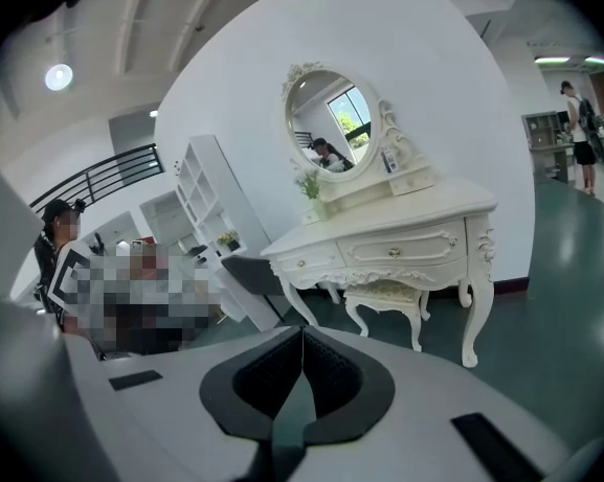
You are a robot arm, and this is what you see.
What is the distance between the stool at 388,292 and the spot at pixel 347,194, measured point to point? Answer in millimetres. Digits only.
525
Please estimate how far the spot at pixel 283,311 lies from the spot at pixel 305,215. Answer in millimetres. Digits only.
1045
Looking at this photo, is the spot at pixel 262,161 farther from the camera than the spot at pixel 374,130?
Yep
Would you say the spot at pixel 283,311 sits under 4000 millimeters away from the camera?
Yep
